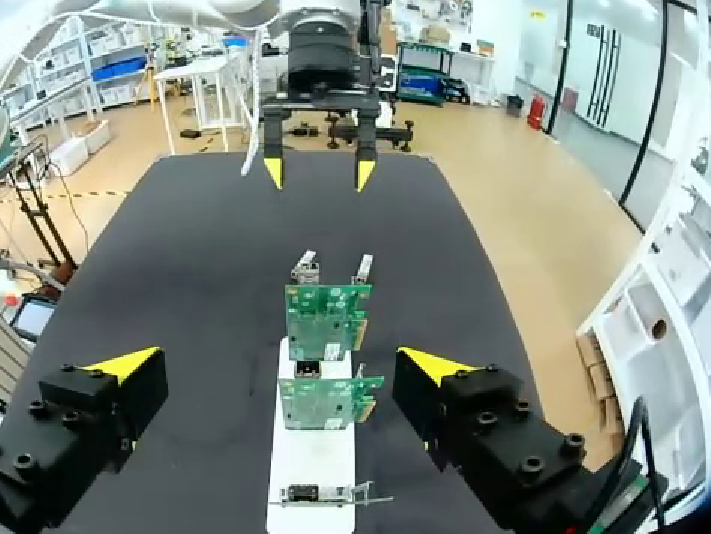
Question: Answer this for the image: the surface at column 110, row 248 closer to the camera than the surface at column 306, row 191?
Answer: Yes

Question: I'm trying to figure out how much farther back the surface at column 362, row 254 is than the surface at column 225, row 426. Any idea? Round it. Answer in a sentence.
Answer: The surface at column 362, row 254 is 20 cm farther back.

Question: Measured from the camera, is the surface at column 168, row 467 farther than the surface at column 218, row 143?
Answer: No

Question: What's the distance between the surface at column 110, row 248 and the surface at column 306, row 191? Round it. Tell me briefly.
Answer: Around 38 cm.

Question: What's the depth to the surface at column 212, row 429? Round it. Answer in a sentence.
Answer: That's 27 cm.

